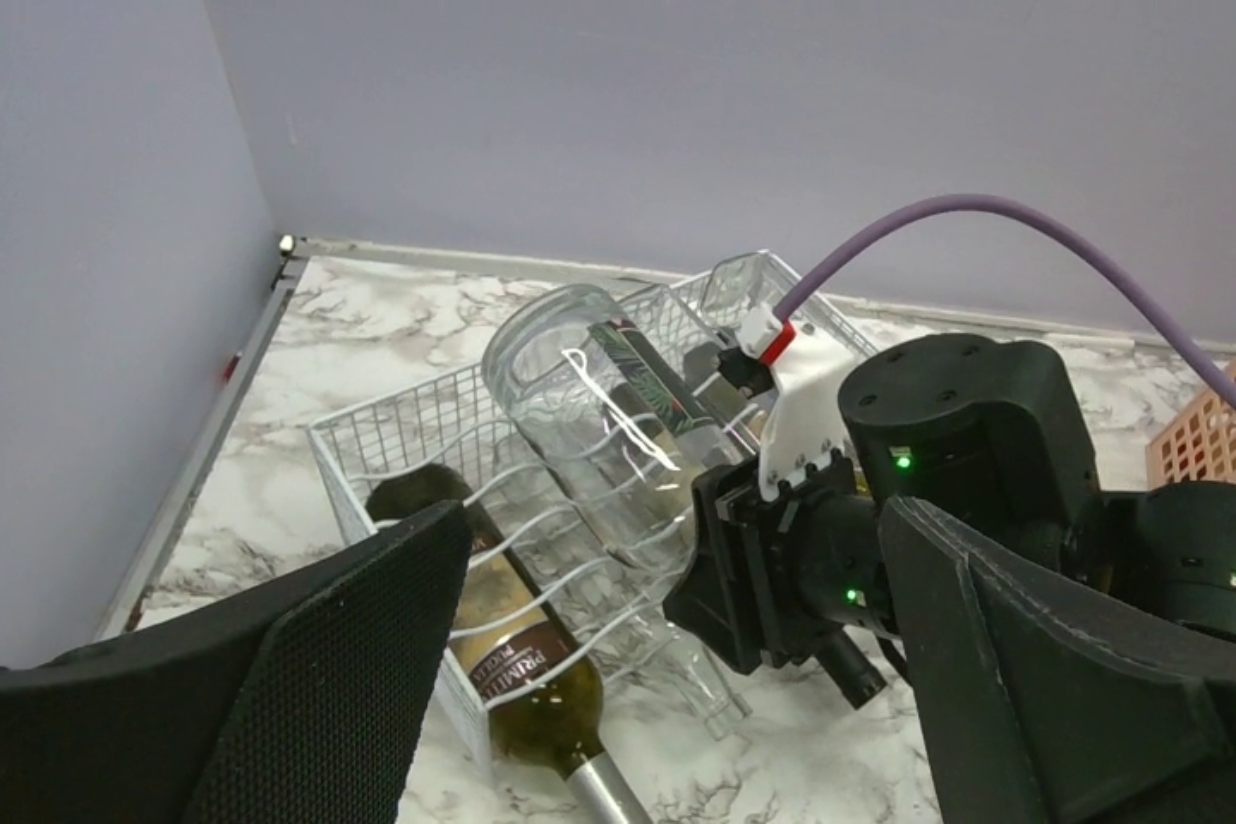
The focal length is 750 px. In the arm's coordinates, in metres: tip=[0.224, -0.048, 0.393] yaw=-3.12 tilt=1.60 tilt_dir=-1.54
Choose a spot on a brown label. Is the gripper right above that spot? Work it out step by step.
Brown label: pixel (531, 653)
Going straight down, the gripper lands: below the picture
Error right in the picture ~ -0.041 m
Error up in the picture ~ 0.103 m
Picture right, in the arm's axes = (cos(yaw), sin(yaw)) = (cos(-3.12), sin(-3.12)) = (-1.000, -0.022)
Picture up, in the arm's axes = (-sin(yaw), cos(yaw)) = (0.022, -1.000)
Move = error right * picture right + error up * picture up = -0.041 * (-1.000, -0.022) + 0.103 * (0.022, -1.000) = (0.043, -0.102) m
New position = tip + move = (0.224, -0.048) + (0.043, -0.102) = (0.267, -0.150) m
Distance to move = sqrt(0.043**2 + (-0.102)**2) = 0.111 m
Lined up (within 0.02 m)? 0.111 >= 0.02, so no
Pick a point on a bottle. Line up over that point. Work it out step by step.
Bottle: pixel (546, 721)
Going straight down, the gripper lands: below the picture
Error right in the picture ~ -0.027 m
Error up in the picture ~ 0.070 m
Picture right, in the arm's axes = (cos(yaw), sin(yaw)) = (cos(-3.12), sin(-3.12)) = (-1.000, -0.022)
Picture up, in the arm's axes = (-sin(yaw), cos(yaw)) = (0.022, -1.000)
Move = error right * picture right + error up * picture up = -0.027 * (-1.000, -0.022) + 0.070 * (0.022, -1.000) = (0.029, -0.069) m
New position = tip + move = (0.224, -0.048) + (0.029, -0.069) = (0.253, -0.117) m
Distance to move = sqrt(0.029**2 + (-0.069)**2) = 0.075 m
Lined up already (within 0.02 m)? 0.075 >= 0.02, so no
